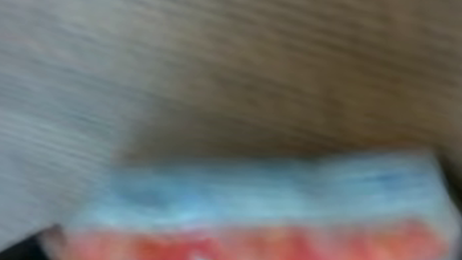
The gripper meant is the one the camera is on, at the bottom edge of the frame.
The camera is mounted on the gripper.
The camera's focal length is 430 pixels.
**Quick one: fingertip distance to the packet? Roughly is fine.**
about 2 cm

